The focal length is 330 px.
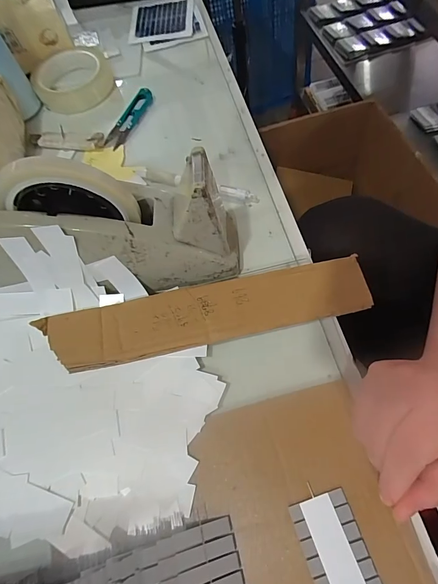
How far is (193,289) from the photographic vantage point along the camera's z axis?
29.4 centimetres

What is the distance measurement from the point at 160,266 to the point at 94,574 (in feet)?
0.711

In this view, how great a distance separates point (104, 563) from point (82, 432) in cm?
9.1

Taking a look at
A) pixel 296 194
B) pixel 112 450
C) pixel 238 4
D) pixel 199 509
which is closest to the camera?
pixel 199 509

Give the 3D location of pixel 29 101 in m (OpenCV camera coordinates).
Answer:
(-0.243, -0.243, 0.484)

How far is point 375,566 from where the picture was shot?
0.613 ft

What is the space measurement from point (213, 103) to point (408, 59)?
0.950 meters

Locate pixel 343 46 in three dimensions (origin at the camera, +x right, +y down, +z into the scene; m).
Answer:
(0.395, -0.755, 1.095)

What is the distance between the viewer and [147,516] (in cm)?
22.2

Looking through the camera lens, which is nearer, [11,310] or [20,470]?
[20,470]

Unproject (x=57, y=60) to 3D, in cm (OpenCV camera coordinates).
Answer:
(-21.8, -31.2, 51.4)

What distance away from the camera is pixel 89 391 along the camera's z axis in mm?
269

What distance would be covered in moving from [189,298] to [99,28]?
1.664 feet

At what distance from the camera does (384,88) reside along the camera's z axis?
1014 millimetres

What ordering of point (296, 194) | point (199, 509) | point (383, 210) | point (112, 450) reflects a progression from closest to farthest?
1. point (199, 509)
2. point (112, 450)
3. point (383, 210)
4. point (296, 194)

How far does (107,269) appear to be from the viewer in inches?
11.48

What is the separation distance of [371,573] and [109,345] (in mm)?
247

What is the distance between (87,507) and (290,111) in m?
1.708

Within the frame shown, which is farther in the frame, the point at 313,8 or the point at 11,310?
the point at 313,8

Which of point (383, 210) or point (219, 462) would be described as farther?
point (383, 210)

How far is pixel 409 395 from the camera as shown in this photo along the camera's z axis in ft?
0.608

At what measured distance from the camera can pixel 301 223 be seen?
1.211ft

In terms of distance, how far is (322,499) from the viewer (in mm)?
210
